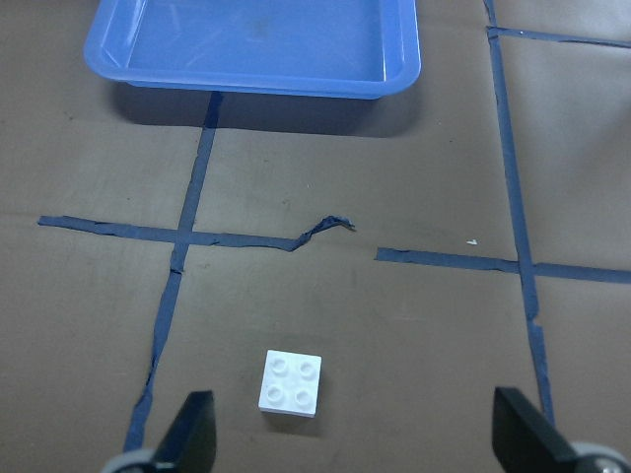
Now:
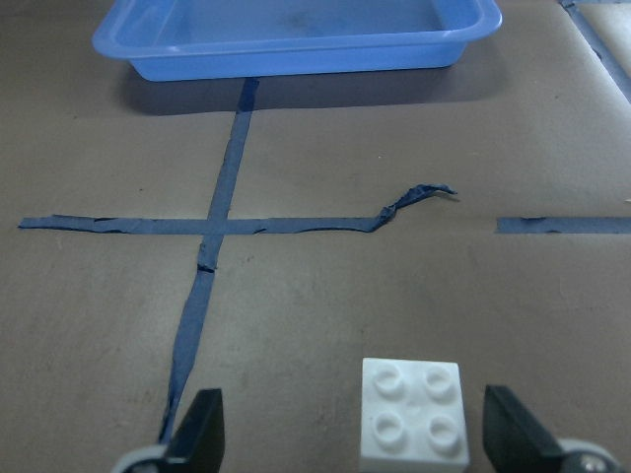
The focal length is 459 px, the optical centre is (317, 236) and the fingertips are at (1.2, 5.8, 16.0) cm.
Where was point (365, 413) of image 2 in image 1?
[264, 382]
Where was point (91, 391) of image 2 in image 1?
[102, 353]
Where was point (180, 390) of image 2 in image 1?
[159, 356]
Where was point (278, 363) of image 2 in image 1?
[220, 342]
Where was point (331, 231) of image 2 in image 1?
[264, 248]
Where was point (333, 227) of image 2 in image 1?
[266, 245]
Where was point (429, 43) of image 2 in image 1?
[356, 95]
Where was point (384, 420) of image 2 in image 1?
[273, 388]
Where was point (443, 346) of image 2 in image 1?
[322, 339]
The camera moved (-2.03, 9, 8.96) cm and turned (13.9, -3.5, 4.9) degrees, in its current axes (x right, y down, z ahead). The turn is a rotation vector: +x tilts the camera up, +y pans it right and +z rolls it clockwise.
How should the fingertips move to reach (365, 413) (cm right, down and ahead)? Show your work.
In image 1: (264, 382)
Lens distortion: small
With the camera's turn undone = (264, 382) rotated by (-13.9, 3.5, -4.9) degrees = (307, 520)
Disparity in y = 520 - 413 = 107 px
Pixels from centre = 520 - 236 = 284 px
Depth = (focal length * move down - pixels from centre * move ahead) / disparity = (459 * 9 - 284 * 8.96) / 107 = (4131 - 2544.64) / 107 = 1586.36 / 107 = 14.8 cm
Right of the camera = (x - centre x) * depth / focal length = (365 - 317) * 14.8 / 459 = 1.5 cm
Down from the camera = (y - centre y) * depth / focal length = (413 - 236) * 14.8 / 459 = 5.7 cm
From the fingertips = (right, down, depth) - fingertips = (1.5, 5.7, 14.8) - (1.2, 5.8, 16.0) = (0.3, -0.1, -1.2) cm
Would closing now pinch that exact spot? yes
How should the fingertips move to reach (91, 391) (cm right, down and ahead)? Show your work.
In image 1: (102, 353)
Lens distortion: small
With the camera's turn undone = (102, 353) rotated by (-13.9, 3.5, -4.9) degrees = (132, 496)
Disparity in y = 496 - 391 = 105 px
Pixels from centre = 496 - 236 = 260 px
Depth = (focal length * move down - pixels from centre * move ahead) / disparity = (459 * 9 - 260 * 8.96) / 105 = (4131 - 2329.6) / 105 = 1801.4 / 105 = 17.2 cm
Right of the camera = (x - centre x) * depth / focal length = (91 - 317) * 17.2 / 459 = -8.5 cm
Down from the camera = (y - centre y) * depth / focal length = (391 - 236) * 17.2 / 459 = 5.8 cm
From the fingertips = (right, down, depth) - fingertips = (-8.5, 5.8, 17.2) - (1.2, 5.8, 16.0) = (-9.7, 0.0, 1.2) cm
Would closing now pinch that exact spot? no
